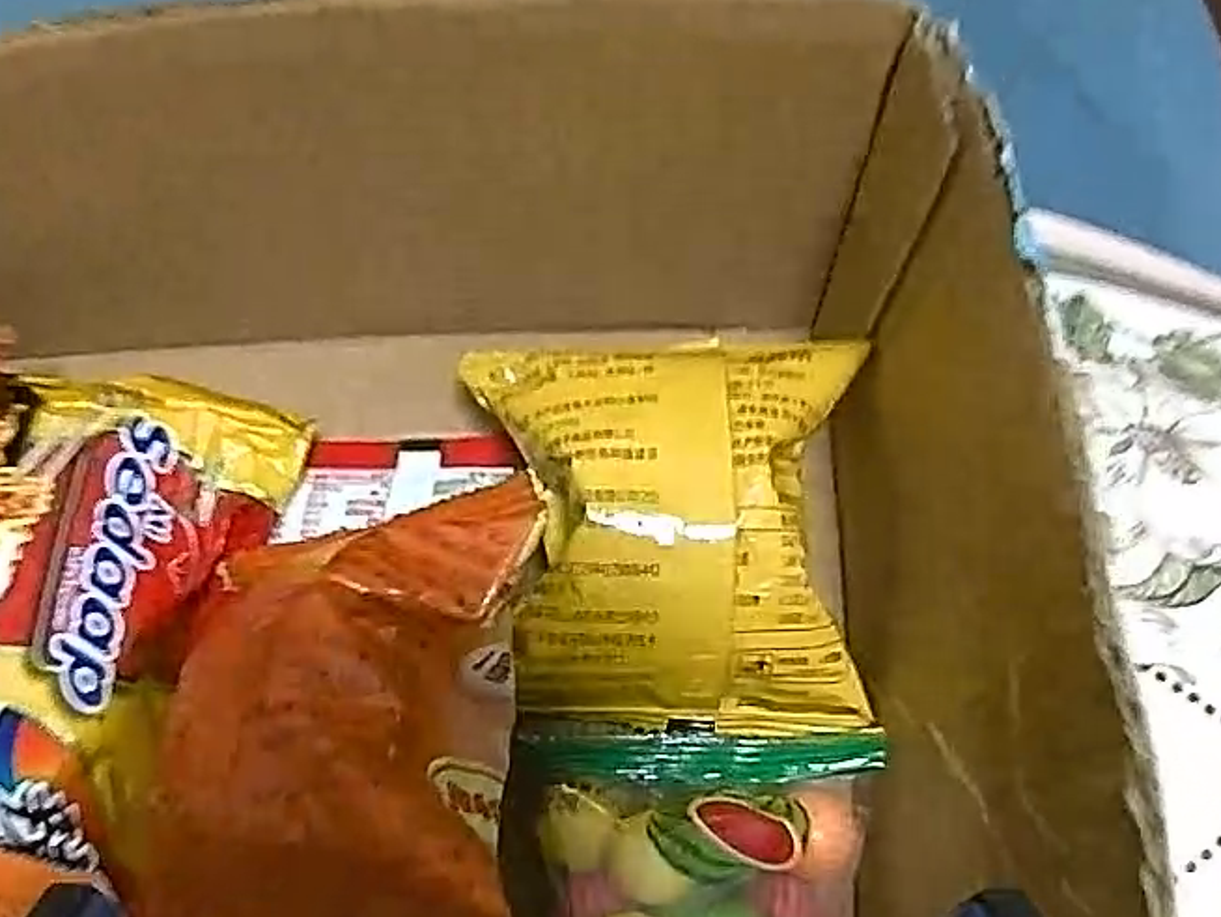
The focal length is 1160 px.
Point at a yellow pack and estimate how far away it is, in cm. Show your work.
Position in the image: (680, 604)
Edges: (664, 350), (668, 722)
Size in pixels = sqrt((668 - 664)**2 + (722 - 350)**2) = 372 px
True size ~ 7.2 cm
Depth = focal length * true size / size in pixels = 1160 * 7.2 / 372 = 22.5 cm
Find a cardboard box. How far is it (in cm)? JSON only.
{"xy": [409, 157], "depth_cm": 21.8}
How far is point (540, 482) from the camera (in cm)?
20.3
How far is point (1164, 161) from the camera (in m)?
0.622
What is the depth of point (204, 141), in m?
0.210
